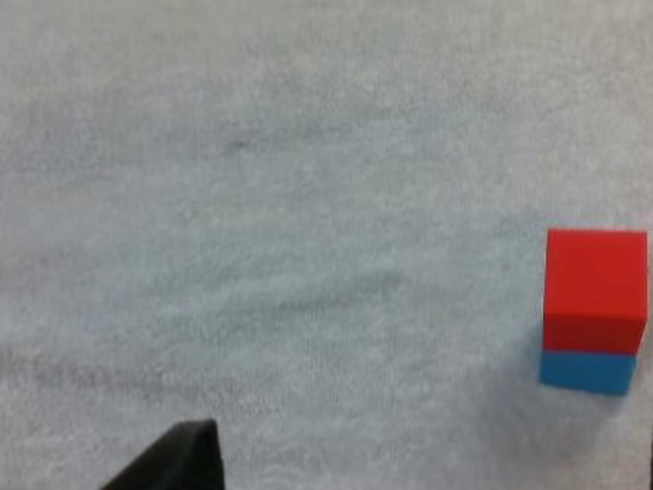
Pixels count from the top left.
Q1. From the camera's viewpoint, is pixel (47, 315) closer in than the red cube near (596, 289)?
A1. No.

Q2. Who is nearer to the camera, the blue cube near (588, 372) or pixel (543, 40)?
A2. The blue cube near (588, 372).

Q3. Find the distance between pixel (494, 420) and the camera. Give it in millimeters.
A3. Around 392 mm.

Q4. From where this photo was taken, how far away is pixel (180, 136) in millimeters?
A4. Around 503 mm.

